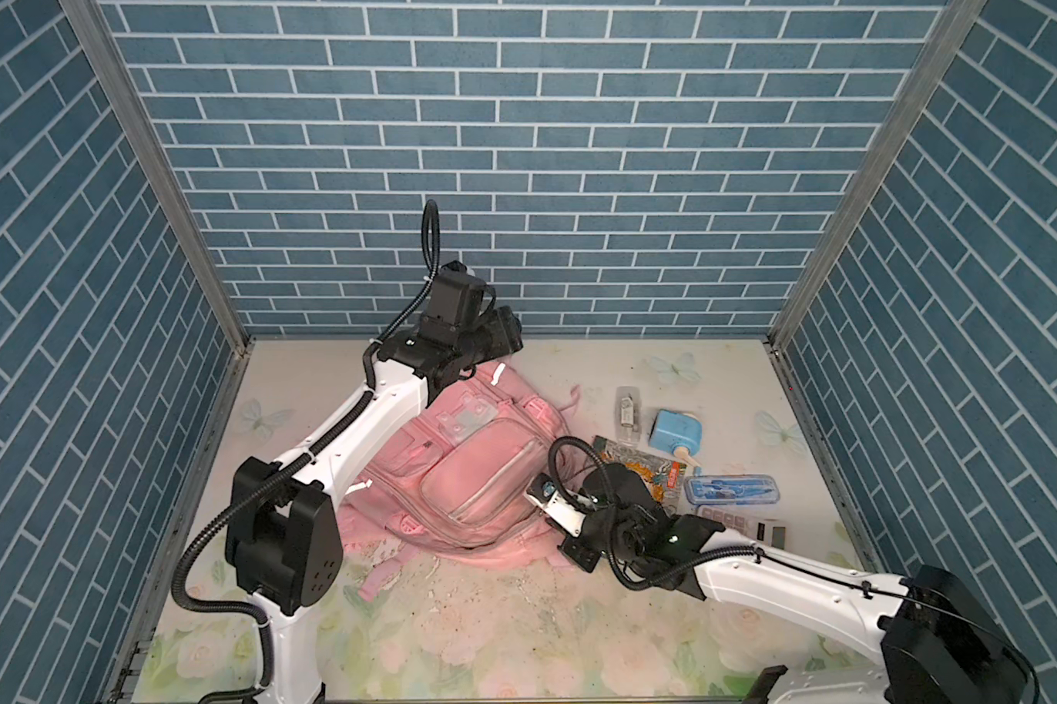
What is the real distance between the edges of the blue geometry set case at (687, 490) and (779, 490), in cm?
16.1
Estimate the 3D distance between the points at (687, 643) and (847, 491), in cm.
47.3
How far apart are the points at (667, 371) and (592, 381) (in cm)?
16.6
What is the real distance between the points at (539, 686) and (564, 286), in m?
0.737
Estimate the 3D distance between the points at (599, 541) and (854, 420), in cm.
62.6
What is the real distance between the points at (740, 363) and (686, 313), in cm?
15.5
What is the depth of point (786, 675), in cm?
66.1
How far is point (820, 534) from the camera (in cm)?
95.8
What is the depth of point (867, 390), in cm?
99.6
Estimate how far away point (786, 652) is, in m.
0.834
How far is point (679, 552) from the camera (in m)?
0.607
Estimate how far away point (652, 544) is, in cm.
65.7
